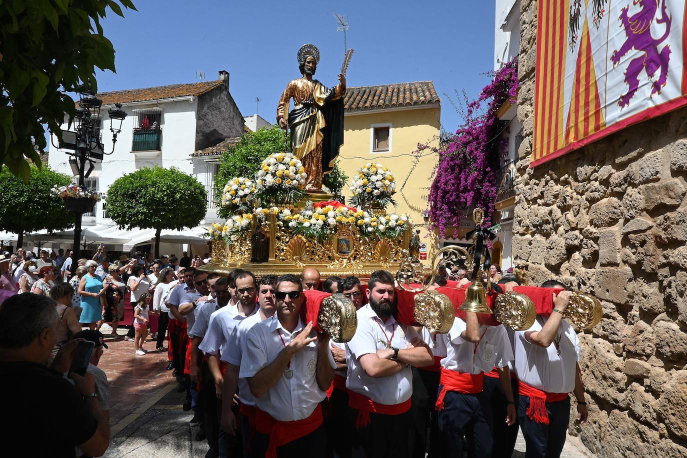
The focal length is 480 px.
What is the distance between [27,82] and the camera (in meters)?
2.55

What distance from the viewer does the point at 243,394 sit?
11.6 feet

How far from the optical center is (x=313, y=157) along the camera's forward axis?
8.52 m

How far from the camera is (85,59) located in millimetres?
2965

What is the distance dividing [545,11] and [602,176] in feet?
9.53

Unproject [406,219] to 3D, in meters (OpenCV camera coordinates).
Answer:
(1.04, -0.15, 7.91)

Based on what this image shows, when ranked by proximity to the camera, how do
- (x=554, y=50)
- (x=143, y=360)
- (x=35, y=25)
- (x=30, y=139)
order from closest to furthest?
(x=35, y=25) < (x=30, y=139) < (x=554, y=50) < (x=143, y=360)

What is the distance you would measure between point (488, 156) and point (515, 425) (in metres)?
10.5

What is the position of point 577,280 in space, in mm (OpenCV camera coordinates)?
(2771, 612, 5621)

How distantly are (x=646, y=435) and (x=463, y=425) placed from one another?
1805 millimetres

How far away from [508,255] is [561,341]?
7.44 metres

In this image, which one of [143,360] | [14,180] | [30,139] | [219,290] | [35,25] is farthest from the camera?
[14,180]

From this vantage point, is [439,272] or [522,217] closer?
[439,272]

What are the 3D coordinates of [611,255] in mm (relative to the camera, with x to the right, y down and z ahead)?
(2777, 272, 4918)

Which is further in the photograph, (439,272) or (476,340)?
(439,272)

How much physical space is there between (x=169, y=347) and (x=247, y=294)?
15.3 feet

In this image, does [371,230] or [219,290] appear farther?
[371,230]

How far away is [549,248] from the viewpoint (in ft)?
20.9

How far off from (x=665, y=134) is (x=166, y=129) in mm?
25537

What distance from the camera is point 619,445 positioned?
4.67 m

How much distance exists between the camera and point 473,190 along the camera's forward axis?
14.2 m

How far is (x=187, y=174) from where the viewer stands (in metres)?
24.0

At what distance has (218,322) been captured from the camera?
432cm
